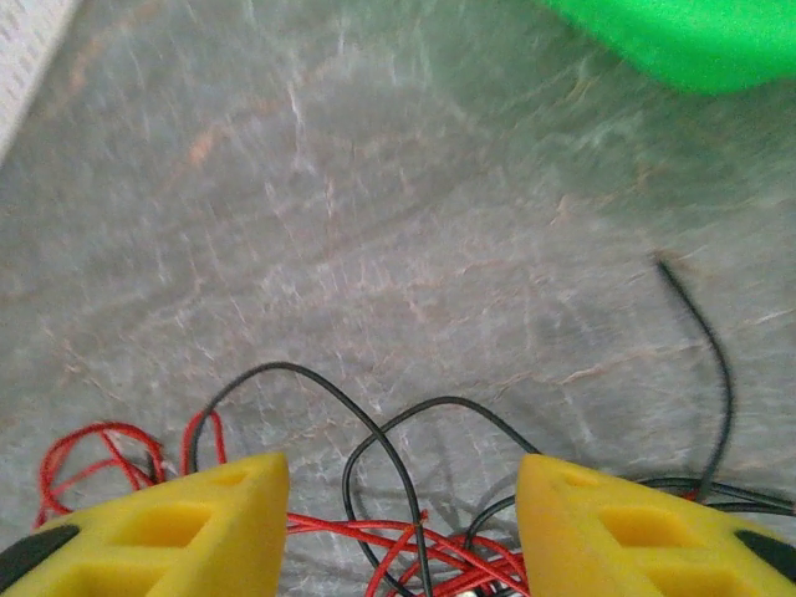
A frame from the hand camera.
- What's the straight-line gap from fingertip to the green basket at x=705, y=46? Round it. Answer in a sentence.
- That's about 0.11 m.
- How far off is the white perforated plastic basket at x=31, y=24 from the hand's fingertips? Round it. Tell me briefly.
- Something like 0.34 m.
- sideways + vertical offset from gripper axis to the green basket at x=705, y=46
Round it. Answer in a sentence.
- You'd move 0.06 m right and 0.08 m up.
